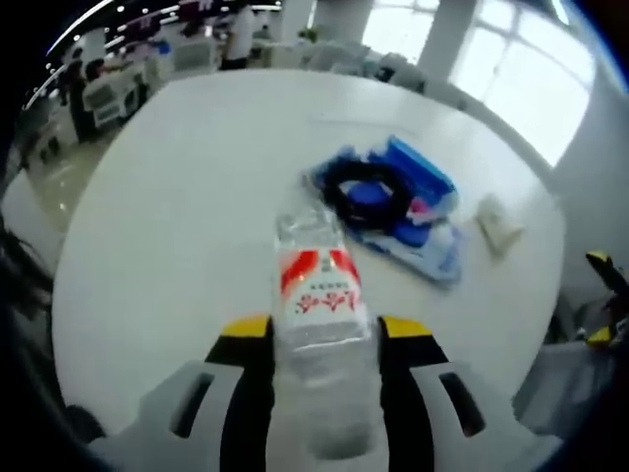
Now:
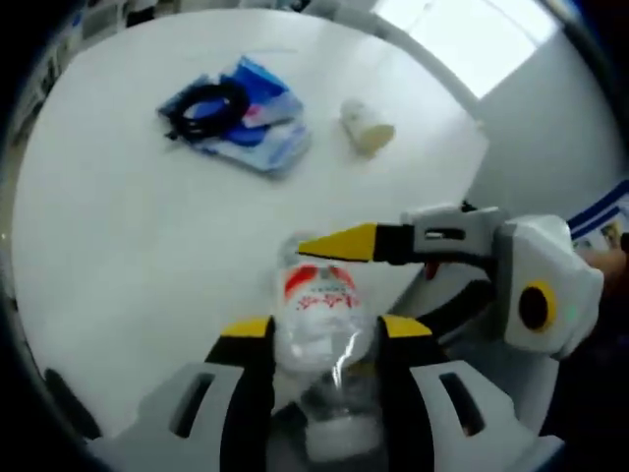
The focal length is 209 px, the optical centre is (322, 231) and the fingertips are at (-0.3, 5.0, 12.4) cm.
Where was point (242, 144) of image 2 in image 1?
[408, 243]
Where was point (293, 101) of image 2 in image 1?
[454, 201]
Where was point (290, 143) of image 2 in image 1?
[455, 249]
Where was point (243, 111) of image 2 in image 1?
[406, 205]
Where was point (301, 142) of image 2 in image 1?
[462, 247]
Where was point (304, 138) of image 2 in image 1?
[463, 242]
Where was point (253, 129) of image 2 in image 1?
[418, 227]
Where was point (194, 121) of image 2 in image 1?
[353, 205]
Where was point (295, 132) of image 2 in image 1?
[454, 235]
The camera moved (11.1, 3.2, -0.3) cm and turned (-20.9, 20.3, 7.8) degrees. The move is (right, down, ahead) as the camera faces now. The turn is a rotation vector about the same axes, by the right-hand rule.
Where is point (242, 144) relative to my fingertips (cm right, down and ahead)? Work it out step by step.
In image 1: (408, 243)
Lens distortion: too large to triangulate
Depth by eye ≈ 22.7 cm
Right of the camera ≈ -9.8 cm
Down from the camera ≈ -10.6 cm
From the fingertips = (right, down, depth) - fingertips = (-9.8, -10.6, 22.7) - (-0.3, 5.0, 12.4) = (-9.5, -15.6, 10.3) cm
If I closed now, would that point be between the fingertips? no
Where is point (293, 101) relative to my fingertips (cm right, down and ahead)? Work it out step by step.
In image 1: (454, 201)
Lens distortion: too large to triangulate
Depth by eye ≈ 24.1 cm
Right of the camera ≈ -3.9 cm
Down from the camera ≈ -17.4 cm
From the fingertips = (right, down, depth) - fingertips = (-3.9, -17.4, 24.1) - (-0.3, 5.0, 12.4) = (-3.6, -22.4, 11.7) cm
If I closed now, would that point be between the fingertips? no
